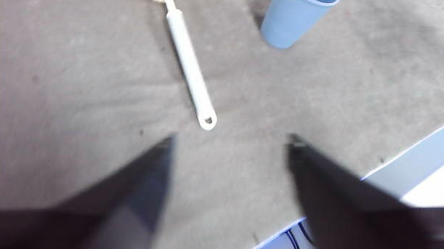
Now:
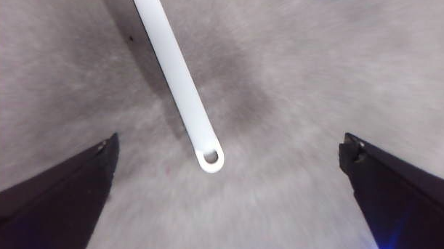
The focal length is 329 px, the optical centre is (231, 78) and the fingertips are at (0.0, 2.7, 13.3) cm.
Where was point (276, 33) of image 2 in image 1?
[251, 62]
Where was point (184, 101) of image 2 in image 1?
[195, 83]
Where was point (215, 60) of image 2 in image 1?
[213, 69]
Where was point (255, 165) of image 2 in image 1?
[234, 132]
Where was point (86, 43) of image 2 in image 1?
[135, 46]
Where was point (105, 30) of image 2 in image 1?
[148, 42]
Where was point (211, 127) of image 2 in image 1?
[210, 102]
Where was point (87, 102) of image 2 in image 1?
[134, 77]
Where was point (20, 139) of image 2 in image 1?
[91, 90]
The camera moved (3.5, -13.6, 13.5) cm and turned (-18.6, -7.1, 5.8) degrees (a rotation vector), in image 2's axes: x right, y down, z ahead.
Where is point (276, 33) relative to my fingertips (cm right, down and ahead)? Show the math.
Match in image 1: (251, 62)
Lens distortion: small
Without the rotation = (251, 62) rotated by (18.6, 7.1, -5.8) degrees = (288, -56)
Shift in y = -56 - 33 = -89 px
Pixels from centre = -56 - 78 = -134 px
Depth = (focal length * move down - pixels from centre * move ahead) / shift = (329 * (-13.6) - (-134) * 13.5) / (-89) = (-4474.4 - (-1809)) / (-89) = -2665.4 / (-89) = 29.9 cm
Right of the camera = (x - centre x) * depth / focal length = (276 - 231) * 29.9 / 329 = 4.1 cm
Down from the camera = (y - centre y) * depth / focal length = (33 - 78) * 29.9 / 329 = -4.1 cm
From the fingertips = (right, down, depth) - fingertips = (4.1, -4.1, 29.9) - (0.0, 2.7, 13.3) = (4.1, -6.8, 16.6) cm
Between the fingers? no
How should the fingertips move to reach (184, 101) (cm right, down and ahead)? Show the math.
Match in image 1: (195, 83)
Lens distortion: small
Without the rotation = (195, 83) rotated by (18.6, 7.1, -5.8) degrees = (231, -25)
Shift in y = -25 - 101 = -126 px
Pixels from centre = -25 - 78 = -103 px
Depth = (focal length * move down - pixels from centre * move ahead) / shift = (329 * (-13.6) - (-103) * 13.5) / (-126) = (-4474.4 - (-1390.5)) / (-126) = -3083.9 / (-126) = 24.5 cm
Right of the camera = (x - centre x) * depth / focal length = (184 - 231) * 24.5 / 329 = -3.5 cm
Down from the camera = (y - centre y) * depth / focal length = (101 - 78) * 24.5 / 329 = 1.7 cm
From the fingertips = (right, down, depth) - fingertips = (-3.5, 1.7, 24.5) - (0.0, 2.7, 13.3) = (-3.5, -1.0, 11.2) cm
Between the fingers? no
